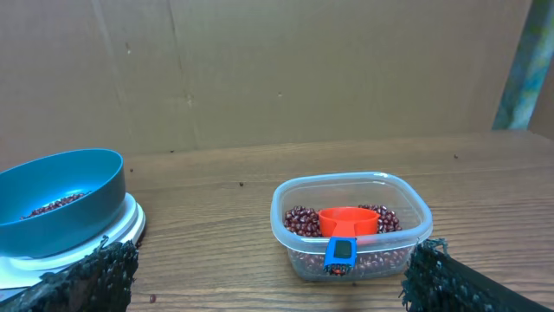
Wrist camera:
> The scale at pixel (22,269): offset from the fingertips, in the hand frame? Report lengths in cm.
left by 28.0 / down by 17.2 / forward by 15.4
> What is the projected distance from the fingertips to the orange scoop at pixel (351,222) along the approach direction? Report lengths in cm.
15.5
> Determine if the orange scoop at pixel (351,222) is positioned left of the end effector. Return a boolean.
False
> i need the depth for the bowl at pixel (67,173)
Report lengths in cm.
40.3
> The bowl at pixel (67,173) is on the left or the right of the end effector?
left
